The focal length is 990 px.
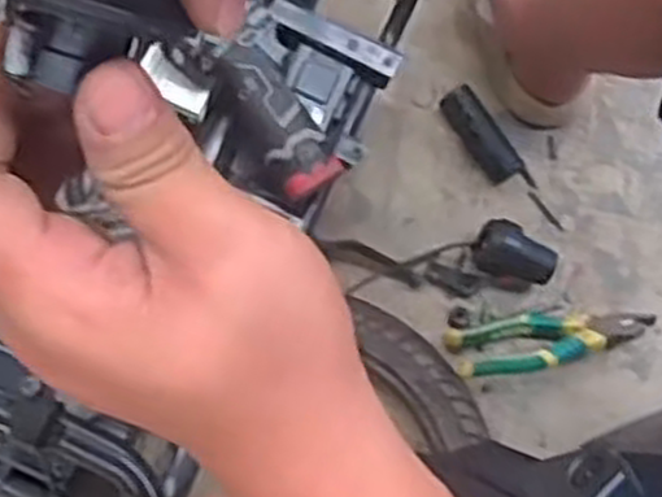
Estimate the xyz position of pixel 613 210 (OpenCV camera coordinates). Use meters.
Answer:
(0.269, -0.037, 0.954)

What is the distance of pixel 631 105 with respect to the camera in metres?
0.963

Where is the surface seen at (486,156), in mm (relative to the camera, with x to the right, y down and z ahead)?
(148, -88, 948)

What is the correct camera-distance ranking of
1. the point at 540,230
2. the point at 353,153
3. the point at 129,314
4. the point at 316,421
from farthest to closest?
the point at 540,230, the point at 353,153, the point at 316,421, the point at 129,314

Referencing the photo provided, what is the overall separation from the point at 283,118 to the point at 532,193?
280 millimetres

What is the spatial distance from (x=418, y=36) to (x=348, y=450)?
30.14 inches

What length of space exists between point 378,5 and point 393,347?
34.9 cm

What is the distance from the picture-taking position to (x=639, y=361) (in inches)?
36.40

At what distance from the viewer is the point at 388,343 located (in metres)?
0.862

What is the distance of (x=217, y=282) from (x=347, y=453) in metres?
0.064

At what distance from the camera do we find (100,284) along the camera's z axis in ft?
0.768

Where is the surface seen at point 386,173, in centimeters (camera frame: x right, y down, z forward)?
(5.3, -7.3, 95.4)

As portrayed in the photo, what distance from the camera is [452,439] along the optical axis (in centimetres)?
85.2

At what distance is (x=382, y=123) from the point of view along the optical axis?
0.958 m

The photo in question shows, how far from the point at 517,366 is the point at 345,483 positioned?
0.649 m

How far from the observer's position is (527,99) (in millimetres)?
954

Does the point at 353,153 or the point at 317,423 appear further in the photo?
the point at 353,153

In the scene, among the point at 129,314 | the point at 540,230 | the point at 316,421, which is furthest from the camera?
the point at 540,230

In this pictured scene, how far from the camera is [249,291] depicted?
239mm

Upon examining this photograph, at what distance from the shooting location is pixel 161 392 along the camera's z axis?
0.237 metres

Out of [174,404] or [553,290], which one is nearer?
[174,404]

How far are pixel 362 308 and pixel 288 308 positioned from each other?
2.060 feet
